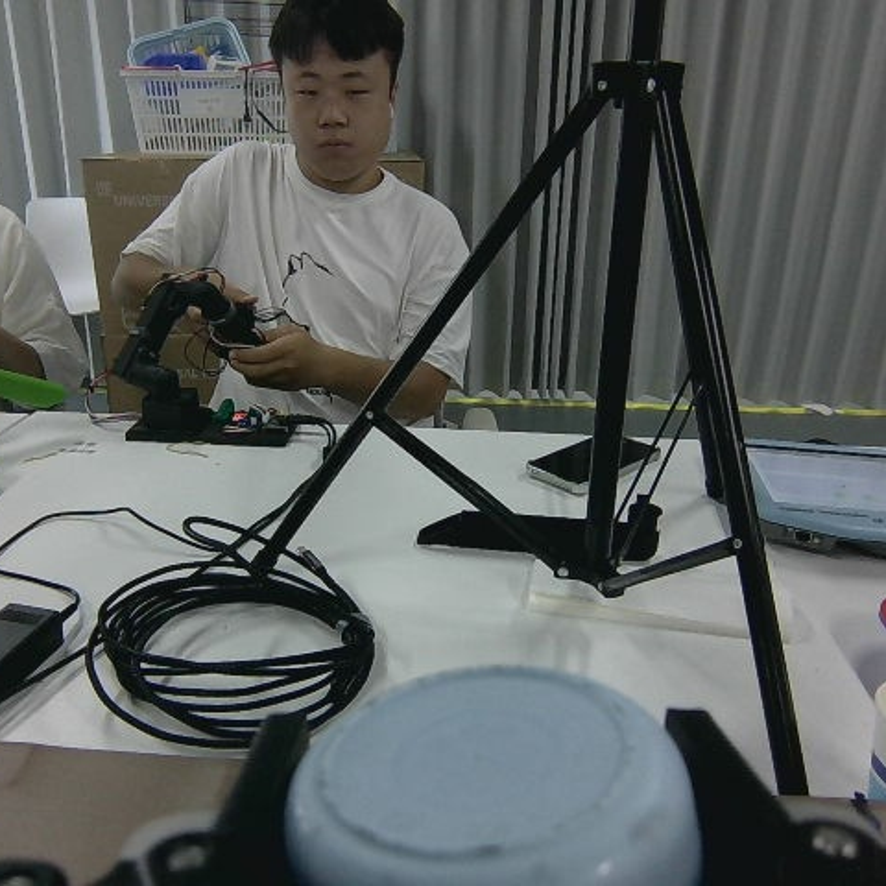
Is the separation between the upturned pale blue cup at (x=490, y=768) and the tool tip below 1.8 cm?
no
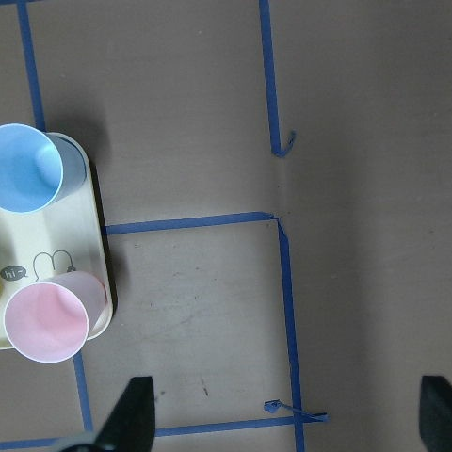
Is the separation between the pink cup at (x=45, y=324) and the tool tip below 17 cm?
no
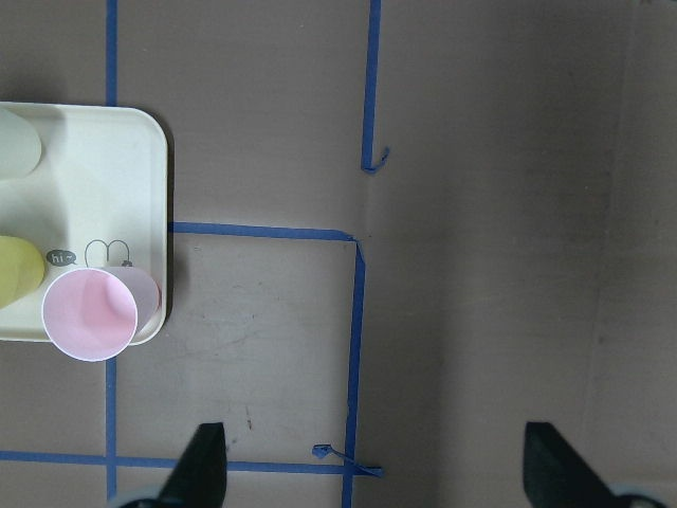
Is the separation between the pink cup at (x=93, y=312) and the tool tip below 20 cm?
no
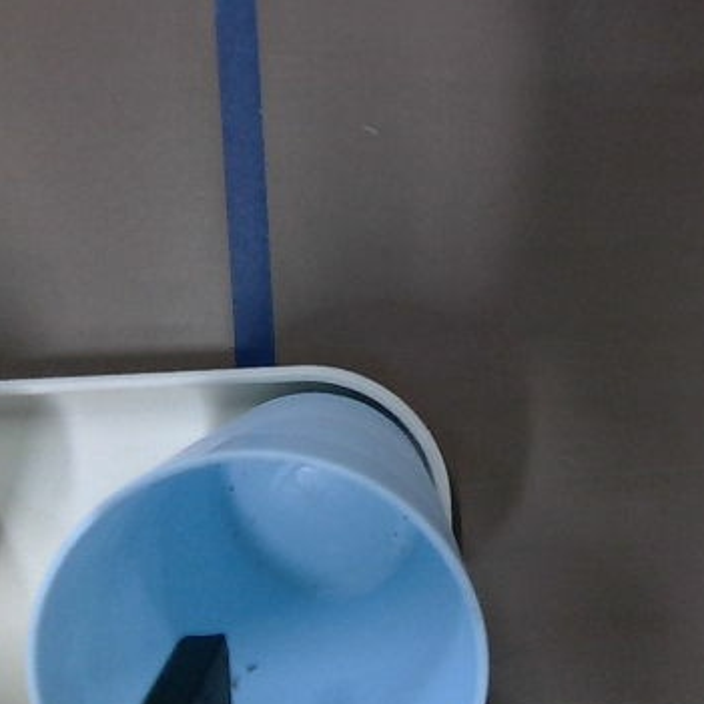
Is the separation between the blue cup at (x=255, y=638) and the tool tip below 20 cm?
yes
